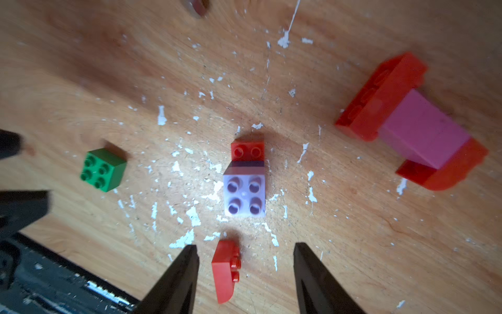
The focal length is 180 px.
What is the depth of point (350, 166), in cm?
17.8
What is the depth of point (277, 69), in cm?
16.7
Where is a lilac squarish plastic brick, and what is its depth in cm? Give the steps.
Pixel: (419, 131)
Opposite edges: (394, 110), (450, 157)
Span in pixels = sqrt((450 - 394)^2 + (157 - 110)^2) = 73 px
Actual span: about 5.7 cm
Distance from the camera = focal length * actual span / span in pixels = 180 * 5.7 / 73 = 14.1 cm
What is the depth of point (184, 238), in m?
0.213
